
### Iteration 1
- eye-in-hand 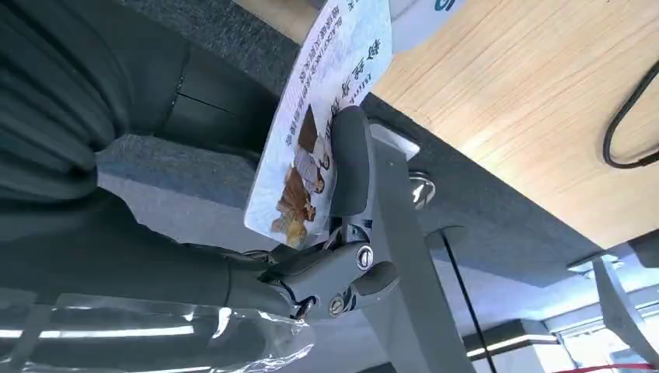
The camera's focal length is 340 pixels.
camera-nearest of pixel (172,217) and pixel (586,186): pixel (586,186)

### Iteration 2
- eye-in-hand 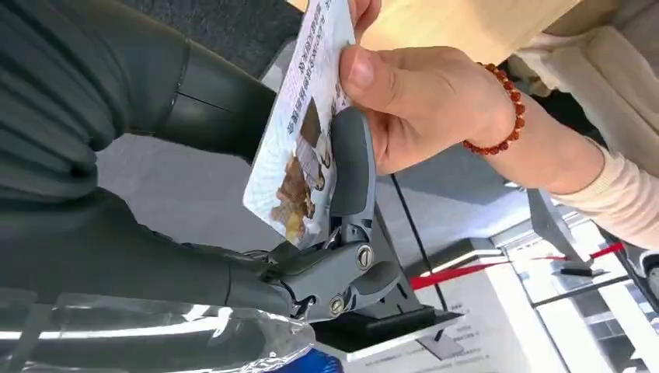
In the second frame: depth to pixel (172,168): 1755 millimeters
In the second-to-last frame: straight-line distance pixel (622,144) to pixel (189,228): 1738 millimeters

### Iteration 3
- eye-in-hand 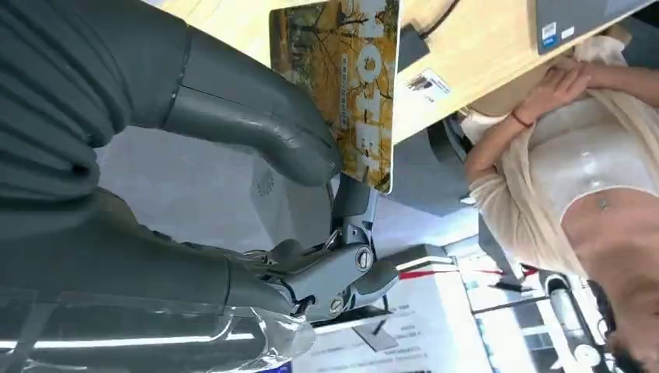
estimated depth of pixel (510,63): 524 millimeters
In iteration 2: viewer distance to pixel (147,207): 1987 millimeters
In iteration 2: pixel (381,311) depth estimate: 936 millimeters

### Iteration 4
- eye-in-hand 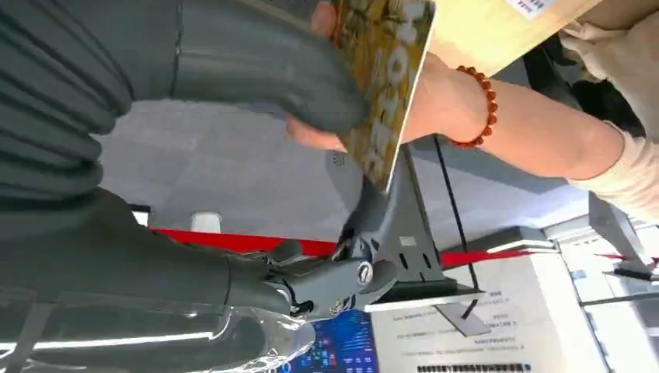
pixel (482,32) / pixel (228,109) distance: 1513 millimeters
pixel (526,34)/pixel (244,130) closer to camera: pixel (526,34)
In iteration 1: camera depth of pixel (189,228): 1703 millimeters
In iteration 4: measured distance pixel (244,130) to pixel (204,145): 278 millimeters
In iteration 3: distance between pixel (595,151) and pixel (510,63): 386 millimeters
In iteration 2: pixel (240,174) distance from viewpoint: 1971 millimeters
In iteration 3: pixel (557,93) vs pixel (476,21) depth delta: 333 millimeters
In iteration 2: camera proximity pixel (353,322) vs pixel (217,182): pixel (353,322)
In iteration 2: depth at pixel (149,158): 1650 millimeters
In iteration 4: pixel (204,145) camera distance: 2013 millimeters
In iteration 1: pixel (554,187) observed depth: 294 millimeters
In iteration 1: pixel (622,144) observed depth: 266 millimeters
